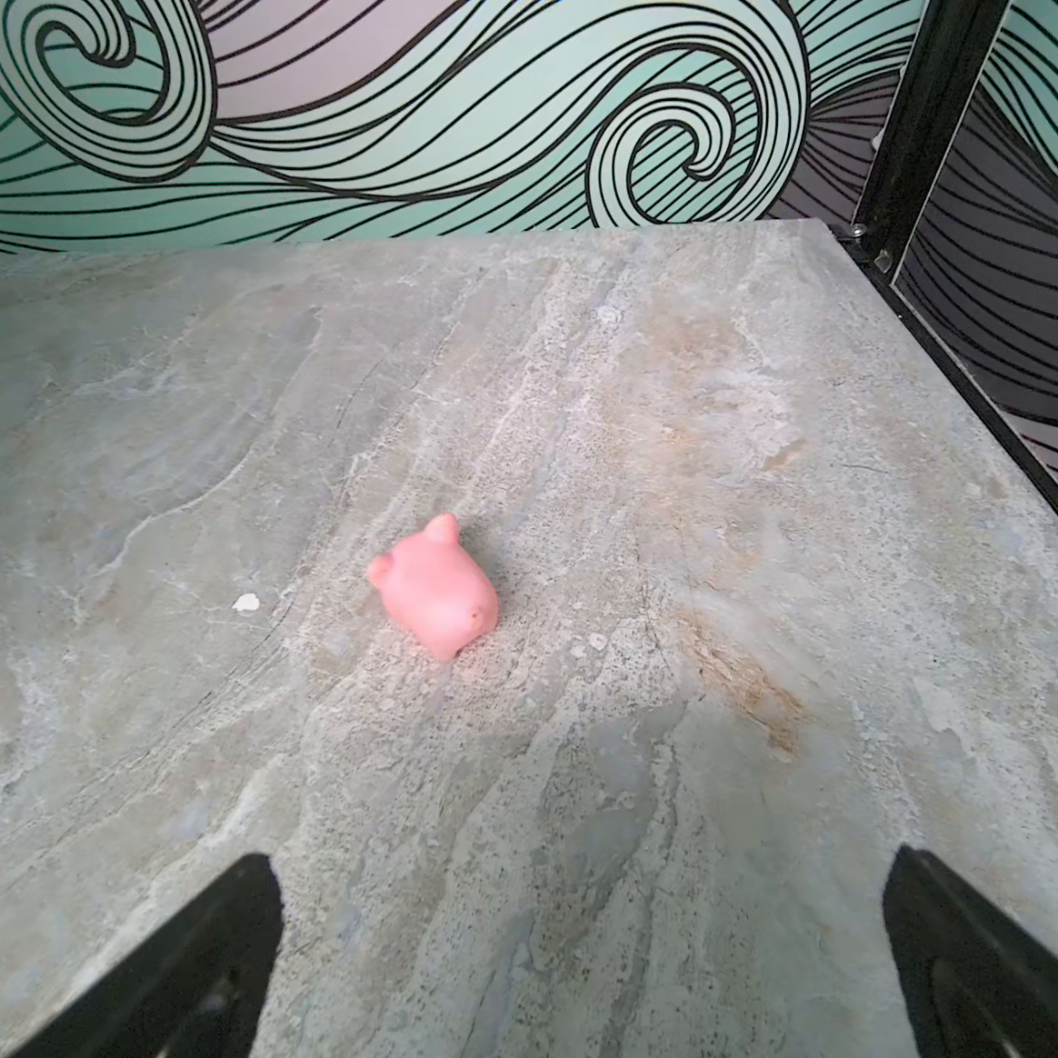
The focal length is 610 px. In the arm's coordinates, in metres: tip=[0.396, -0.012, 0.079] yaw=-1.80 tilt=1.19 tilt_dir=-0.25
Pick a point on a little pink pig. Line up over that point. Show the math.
Little pink pig: pixel (438, 589)
Going straight down, the gripper lands at: (559, 971)
Error right in the picture ≈ -0.038 m
Error up in the picture ≈ 0.090 m
Picture right, in the arm's axes = (cos(yaw), sin(yaw)) = (cos(-1.80), sin(-1.80)) = (-0.227, -0.974)
Picture up, in the arm's axes = (-sin(yaw), cos(yaw)) = (0.974, -0.227)
Move = error right * picture right + error up * picture up = -0.038 * (-0.227, -0.974) + 0.090 * (0.974, -0.227) = (0.096, 0.017) m
Target = tip + move = (0.396, -0.012) + (0.096, 0.017) = (0.492, 0.005) m
Length of the move = sqrt(0.096^2 + 0.017^2) = 0.097 m
Lined up before the move (within 0.02 m)? 0.097 >= 0.02, so no
